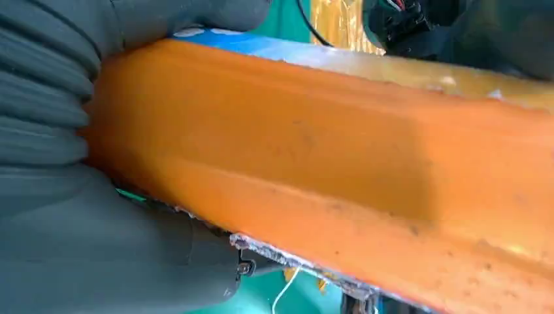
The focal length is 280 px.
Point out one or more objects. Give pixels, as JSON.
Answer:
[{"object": "bottle", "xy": [340, 171]}]

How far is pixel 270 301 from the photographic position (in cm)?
56.4
